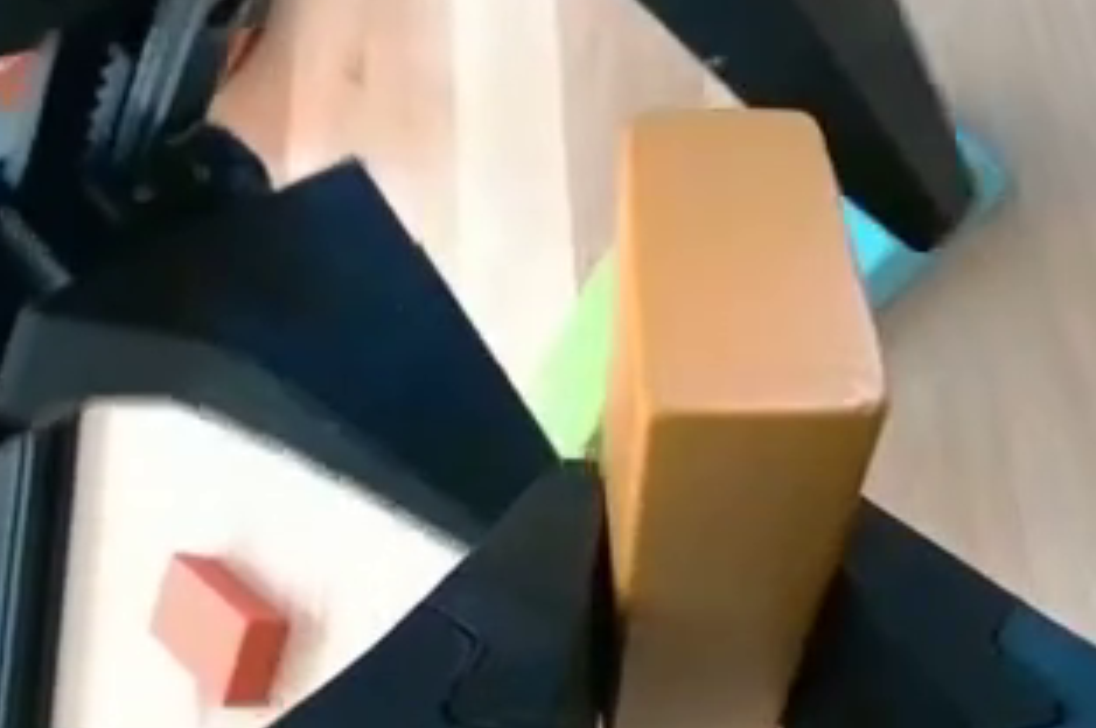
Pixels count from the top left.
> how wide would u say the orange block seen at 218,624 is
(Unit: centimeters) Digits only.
3.5
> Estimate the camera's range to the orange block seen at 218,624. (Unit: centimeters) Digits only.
36.1
